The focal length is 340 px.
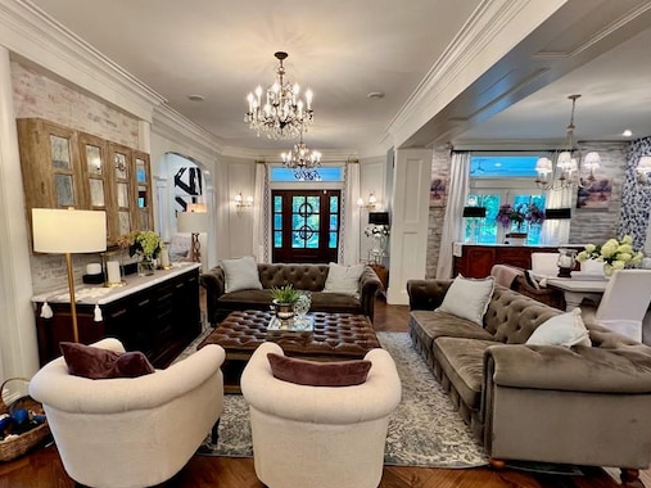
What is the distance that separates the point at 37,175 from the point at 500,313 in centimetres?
411

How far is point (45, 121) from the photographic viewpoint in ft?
8.23

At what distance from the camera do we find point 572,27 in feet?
7.24

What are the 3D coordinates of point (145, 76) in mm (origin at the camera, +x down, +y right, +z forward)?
(-1797, -1954, 3592)

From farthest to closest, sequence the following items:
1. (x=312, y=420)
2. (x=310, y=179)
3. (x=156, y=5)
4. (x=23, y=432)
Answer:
(x=310, y=179)
(x=156, y=5)
(x=23, y=432)
(x=312, y=420)

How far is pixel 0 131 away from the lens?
226 centimetres

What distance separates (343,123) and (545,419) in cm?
488

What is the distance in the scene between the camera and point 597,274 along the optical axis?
15.2 feet

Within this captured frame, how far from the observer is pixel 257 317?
3.57 m

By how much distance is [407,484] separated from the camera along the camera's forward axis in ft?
6.59

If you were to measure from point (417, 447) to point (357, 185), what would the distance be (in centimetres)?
620

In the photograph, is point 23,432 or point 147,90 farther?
point 147,90

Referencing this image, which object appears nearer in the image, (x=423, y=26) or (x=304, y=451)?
(x=304, y=451)

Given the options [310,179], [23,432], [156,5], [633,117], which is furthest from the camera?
[310,179]

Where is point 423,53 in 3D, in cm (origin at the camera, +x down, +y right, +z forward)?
(-172, 86, 329)

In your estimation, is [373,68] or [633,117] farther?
[633,117]

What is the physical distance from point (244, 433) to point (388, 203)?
503cm

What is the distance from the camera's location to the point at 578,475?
220 cm

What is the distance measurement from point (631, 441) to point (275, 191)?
7.22m

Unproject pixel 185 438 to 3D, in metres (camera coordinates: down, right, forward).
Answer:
(1.05, -0.76, 1.74)

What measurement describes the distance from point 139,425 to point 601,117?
7053 mm

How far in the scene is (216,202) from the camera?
7.10m

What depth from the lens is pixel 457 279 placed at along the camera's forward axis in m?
4.03
